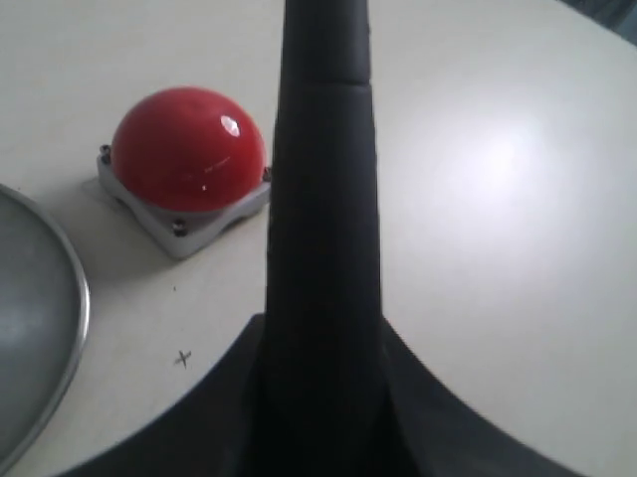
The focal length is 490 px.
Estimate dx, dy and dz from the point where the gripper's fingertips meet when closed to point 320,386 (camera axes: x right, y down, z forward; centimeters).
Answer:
(-0.1, -0.6, -4.4)

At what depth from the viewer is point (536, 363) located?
335mm

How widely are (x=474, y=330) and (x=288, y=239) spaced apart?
0.288m

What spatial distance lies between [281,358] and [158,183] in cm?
21.8

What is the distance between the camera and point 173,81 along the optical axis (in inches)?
15.79

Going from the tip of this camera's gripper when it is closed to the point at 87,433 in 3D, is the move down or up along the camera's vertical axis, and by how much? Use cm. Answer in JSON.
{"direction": "down", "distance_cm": 7.2}

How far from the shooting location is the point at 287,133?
8.4 centimetres

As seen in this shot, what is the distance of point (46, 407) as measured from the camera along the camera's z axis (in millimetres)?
225

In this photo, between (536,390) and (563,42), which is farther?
(563,42)

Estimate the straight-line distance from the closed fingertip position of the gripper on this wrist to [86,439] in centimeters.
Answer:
17.7

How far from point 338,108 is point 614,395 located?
35.2 cm

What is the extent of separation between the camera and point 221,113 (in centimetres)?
29.1

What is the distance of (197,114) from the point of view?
0.282 metres

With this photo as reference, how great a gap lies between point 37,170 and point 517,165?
39.4 centimetres

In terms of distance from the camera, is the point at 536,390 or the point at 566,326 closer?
the point at 536,390

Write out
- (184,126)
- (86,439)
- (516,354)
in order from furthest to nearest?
1. (516,354)
2. (184,126)
3. (86,439)

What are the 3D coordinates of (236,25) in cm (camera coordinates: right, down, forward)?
(-7.7, -18.4, 47.2)

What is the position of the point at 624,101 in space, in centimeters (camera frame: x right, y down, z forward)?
(37.0, -13.8, 59.4)

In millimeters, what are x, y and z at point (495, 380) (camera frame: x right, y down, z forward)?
(115, 105, 318)

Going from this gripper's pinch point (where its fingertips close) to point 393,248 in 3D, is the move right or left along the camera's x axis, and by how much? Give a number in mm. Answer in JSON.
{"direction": "right", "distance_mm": 55}

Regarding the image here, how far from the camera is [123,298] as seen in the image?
0.281m

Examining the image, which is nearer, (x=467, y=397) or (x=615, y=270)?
(x=467, y=397)

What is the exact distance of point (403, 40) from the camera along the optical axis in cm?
54.0

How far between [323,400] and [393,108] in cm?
41.4

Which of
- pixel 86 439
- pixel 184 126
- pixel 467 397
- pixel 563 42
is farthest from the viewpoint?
pixel 563 42

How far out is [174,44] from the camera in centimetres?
43.0

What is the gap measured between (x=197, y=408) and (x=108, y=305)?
0.747ft
